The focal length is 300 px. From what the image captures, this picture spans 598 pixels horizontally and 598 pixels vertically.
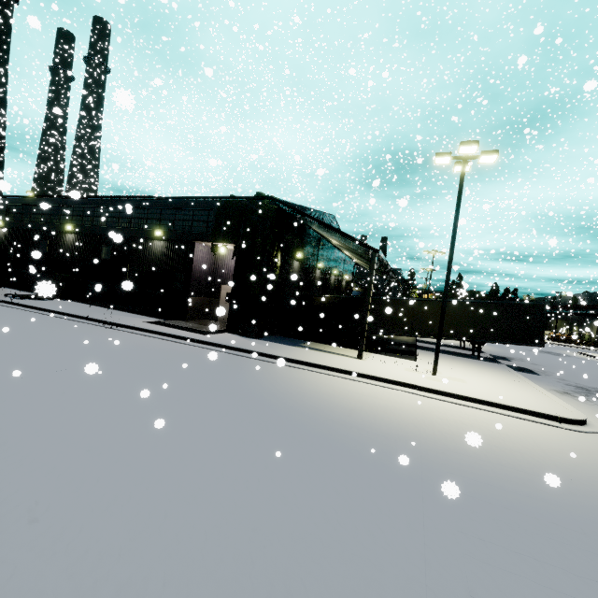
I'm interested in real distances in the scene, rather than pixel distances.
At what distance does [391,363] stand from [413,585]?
1176 centimetres

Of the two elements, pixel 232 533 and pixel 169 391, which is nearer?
pixel 232 533

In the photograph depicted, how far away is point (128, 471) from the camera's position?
4594 millimetres

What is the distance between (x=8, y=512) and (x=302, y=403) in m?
6.07

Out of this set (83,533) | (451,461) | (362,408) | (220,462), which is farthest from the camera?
(362,408)

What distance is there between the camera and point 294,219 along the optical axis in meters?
19.7

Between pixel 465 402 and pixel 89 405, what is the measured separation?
1124 cm

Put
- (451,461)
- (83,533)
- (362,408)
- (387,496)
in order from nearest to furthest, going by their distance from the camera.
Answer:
(83,533) < (387,496) < (451,461) < (362,408)

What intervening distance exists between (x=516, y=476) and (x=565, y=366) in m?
25.9

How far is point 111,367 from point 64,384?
1.78 m

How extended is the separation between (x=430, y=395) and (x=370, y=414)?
12.0 ft

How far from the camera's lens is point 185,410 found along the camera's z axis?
7.00 meters

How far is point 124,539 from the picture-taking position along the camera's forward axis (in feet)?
11.3

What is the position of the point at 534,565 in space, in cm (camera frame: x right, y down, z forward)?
(303, 343, 384)

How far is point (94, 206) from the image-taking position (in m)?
22.1

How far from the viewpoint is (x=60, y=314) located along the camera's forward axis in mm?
17031

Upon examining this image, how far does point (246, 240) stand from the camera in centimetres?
1717

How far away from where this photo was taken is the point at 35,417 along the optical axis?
584cm

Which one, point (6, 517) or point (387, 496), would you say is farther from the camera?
point (387, 496)

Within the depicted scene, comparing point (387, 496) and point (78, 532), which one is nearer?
point (78, 532)

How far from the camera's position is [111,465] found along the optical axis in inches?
184

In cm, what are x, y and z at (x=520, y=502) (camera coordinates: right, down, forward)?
(384, 352, 518)

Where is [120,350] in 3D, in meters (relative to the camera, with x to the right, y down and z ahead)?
(-6.85, 1.99, 11.45)
